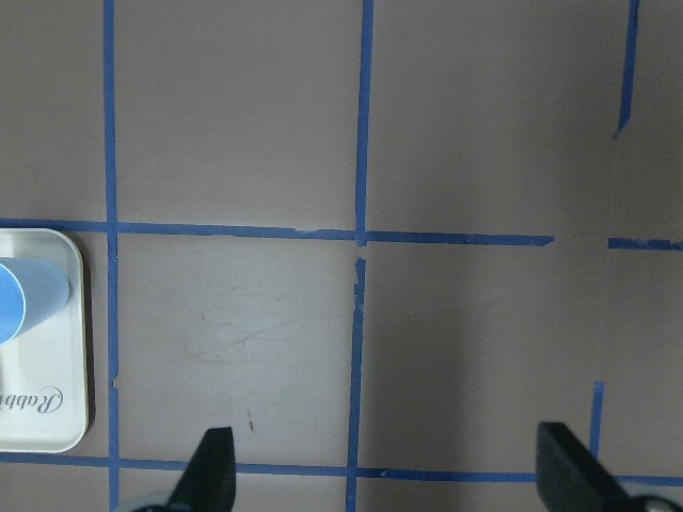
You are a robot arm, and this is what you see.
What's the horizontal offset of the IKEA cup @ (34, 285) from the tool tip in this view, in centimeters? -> Estimate: 27.7 cm left.
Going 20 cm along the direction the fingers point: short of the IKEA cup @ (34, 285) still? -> Yes.
